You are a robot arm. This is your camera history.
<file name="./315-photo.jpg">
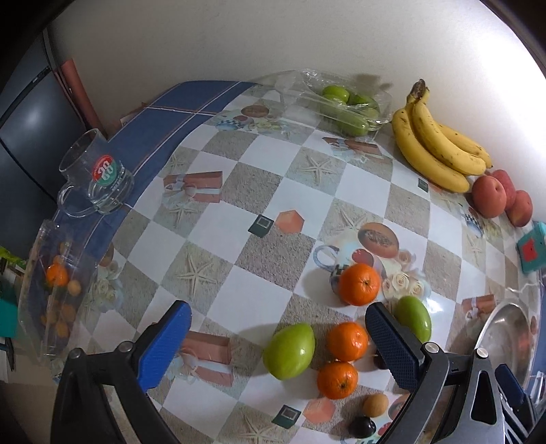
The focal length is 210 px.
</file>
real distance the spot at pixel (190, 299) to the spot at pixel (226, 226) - 0.087 metres.
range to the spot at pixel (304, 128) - 0.292 metres.
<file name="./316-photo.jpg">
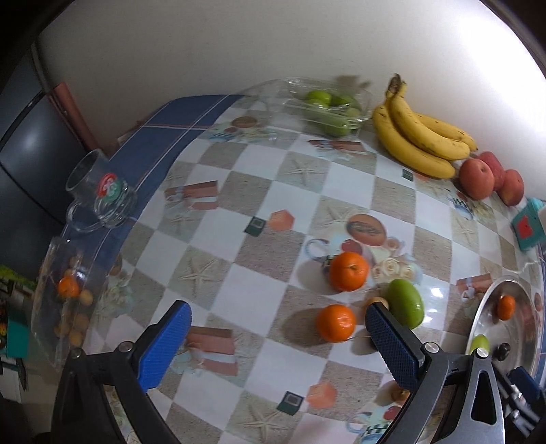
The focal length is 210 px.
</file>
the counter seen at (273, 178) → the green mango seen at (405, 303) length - 0.220 metres.
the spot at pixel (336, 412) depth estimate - 0.150 metres.
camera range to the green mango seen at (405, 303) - 0.165 metres.
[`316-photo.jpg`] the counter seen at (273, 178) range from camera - 0.274 metres.
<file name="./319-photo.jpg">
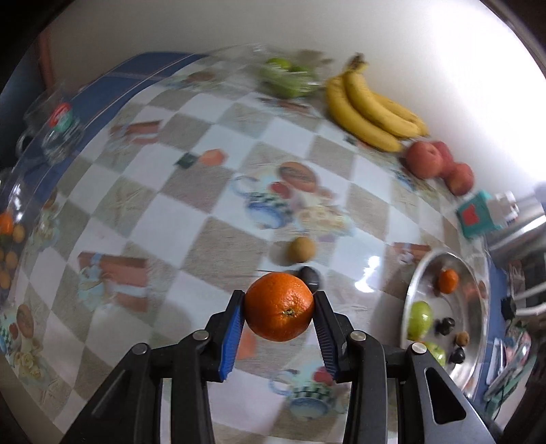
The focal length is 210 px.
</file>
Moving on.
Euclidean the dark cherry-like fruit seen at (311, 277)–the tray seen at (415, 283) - 0.121 metres.
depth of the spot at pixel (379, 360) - 0.060 metres.
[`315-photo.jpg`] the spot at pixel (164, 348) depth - 0.073 metres.
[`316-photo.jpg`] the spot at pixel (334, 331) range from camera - 0.165 metres.
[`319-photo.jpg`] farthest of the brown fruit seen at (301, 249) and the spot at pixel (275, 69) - The spot at pixel (275, 69).
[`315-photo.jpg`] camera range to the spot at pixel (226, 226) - 0.227 metres.
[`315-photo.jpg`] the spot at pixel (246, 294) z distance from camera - 0.197 metres.
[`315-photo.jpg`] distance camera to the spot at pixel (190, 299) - 0.195 metres.
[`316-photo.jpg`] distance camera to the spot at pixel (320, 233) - 0.237 metres.
